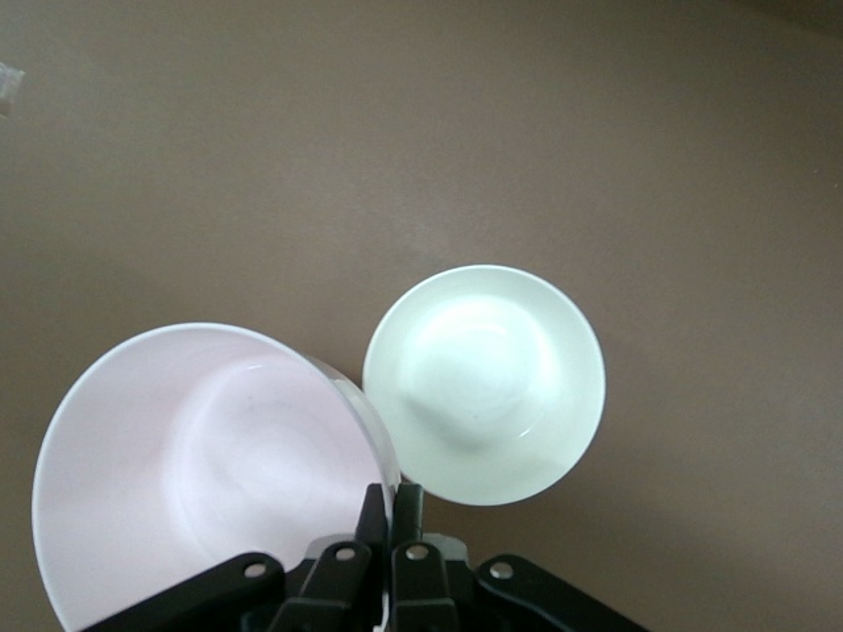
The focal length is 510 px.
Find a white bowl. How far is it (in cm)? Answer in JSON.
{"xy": [484, 385], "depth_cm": 28.1}
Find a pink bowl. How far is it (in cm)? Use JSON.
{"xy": [199, 461], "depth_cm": 19.6}
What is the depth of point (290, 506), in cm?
19.7
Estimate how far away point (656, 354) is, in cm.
29.0
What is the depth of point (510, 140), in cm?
29.4
